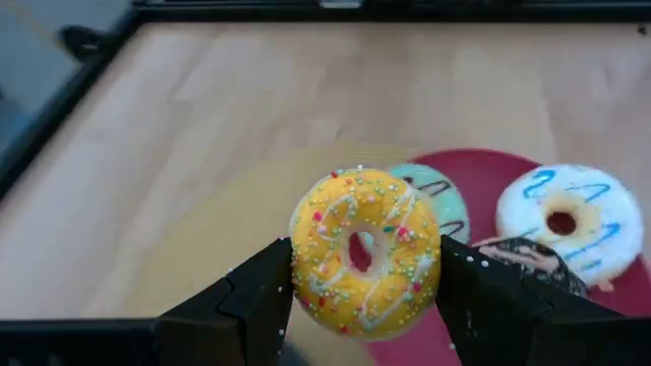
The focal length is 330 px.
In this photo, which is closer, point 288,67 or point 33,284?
point 33,284

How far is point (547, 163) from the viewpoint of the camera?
287mm

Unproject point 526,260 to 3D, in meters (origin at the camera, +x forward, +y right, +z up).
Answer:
(0.197, 0.119, -0.045)

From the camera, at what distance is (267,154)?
1.081 ft

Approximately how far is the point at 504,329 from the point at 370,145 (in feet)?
0.859

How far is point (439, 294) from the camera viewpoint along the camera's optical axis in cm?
9.5

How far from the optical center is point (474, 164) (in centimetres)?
26.5

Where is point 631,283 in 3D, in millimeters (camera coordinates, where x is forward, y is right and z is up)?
(209, 195, -62)

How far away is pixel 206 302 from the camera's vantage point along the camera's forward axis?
63 mm

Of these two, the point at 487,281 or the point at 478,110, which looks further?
the point at 478,110

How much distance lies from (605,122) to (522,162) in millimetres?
120

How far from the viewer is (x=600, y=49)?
0.352 m

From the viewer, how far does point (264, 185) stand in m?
0.308

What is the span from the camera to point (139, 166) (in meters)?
0.343

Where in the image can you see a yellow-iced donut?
(363, 244)

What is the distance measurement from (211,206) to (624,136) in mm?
378

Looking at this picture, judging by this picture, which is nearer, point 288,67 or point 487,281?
point 487,281
